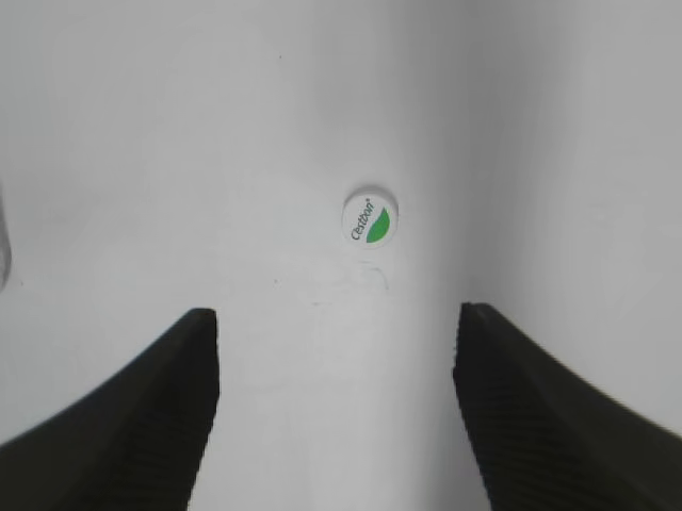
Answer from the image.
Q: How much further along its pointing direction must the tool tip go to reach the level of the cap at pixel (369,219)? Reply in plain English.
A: The axial distance from the jaws to the cap at pixel (369,219) is 16 centimeters.
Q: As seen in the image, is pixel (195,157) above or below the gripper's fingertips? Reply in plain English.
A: Pixel (195,157) appears above the gripper's fingertips in the image.
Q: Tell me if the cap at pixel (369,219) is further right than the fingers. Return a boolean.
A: True
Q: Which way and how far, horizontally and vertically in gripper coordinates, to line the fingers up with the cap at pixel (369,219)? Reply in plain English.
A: The alignment correction needed for the cap at pixel (369,219) in the gripper's own frame is 2 centimeters to the right and 4 centimeters down.
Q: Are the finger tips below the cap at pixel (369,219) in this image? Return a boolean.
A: True.
